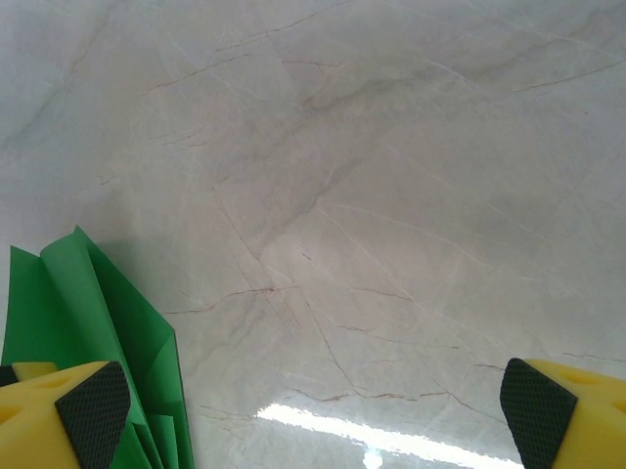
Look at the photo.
Operator: Based on this photo, what's the distance between the point at (538, 370) and the plane @ (68, 303) (inches)? Number only.
Robot: 8.5
Operator: Depth estimate for the plane @ (68, 303), please. In inches, please. Number only.
Robot: 8.0
Operator: Which lies at a shorter distance from the camera: the point at (590, 443) or the point at (606, 114)?
Robot: point at (590, 443)
Operator: From the camera's point of view, which is nearer: the point at (61, 133) or the point at (435, 99)?
Robot: point at (435, 99)
Operator: What's the spatial distance between the point at (61, 133) and the point at (606, 114) (inches)? Number only.
Robot: 11.1
Operator: Guess how far the point at (228, 133) is from the lens. In inches, please. Number only.
Robot: 7.3
Operator: Range to the point at (538, 370) (inches)? Number only.
Robot: 3.2
Operator: Quick one: depth of the point at (89, 452) (inches)? Number only.
Robot: 3.1
